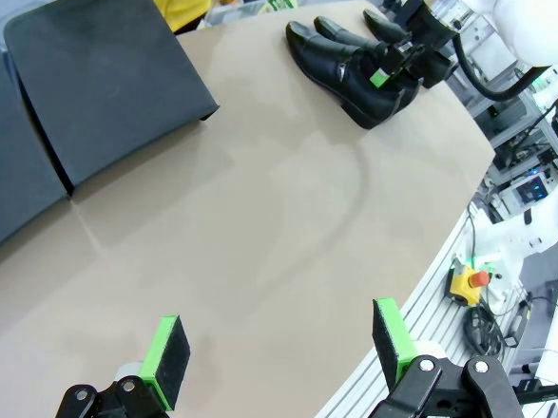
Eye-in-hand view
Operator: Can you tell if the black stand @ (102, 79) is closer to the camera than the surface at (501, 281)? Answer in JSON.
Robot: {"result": true}
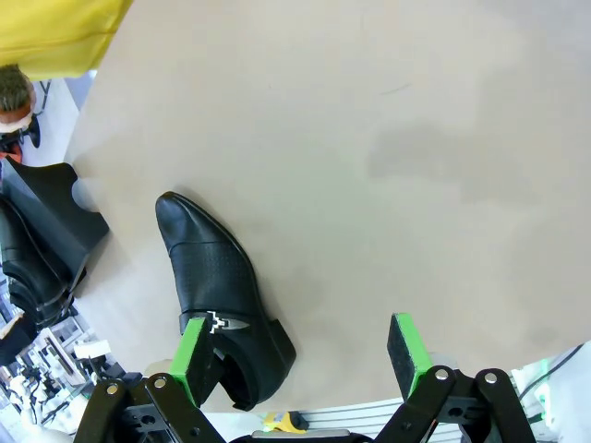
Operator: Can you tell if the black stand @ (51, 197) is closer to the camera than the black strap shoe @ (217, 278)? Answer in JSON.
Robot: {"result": false}
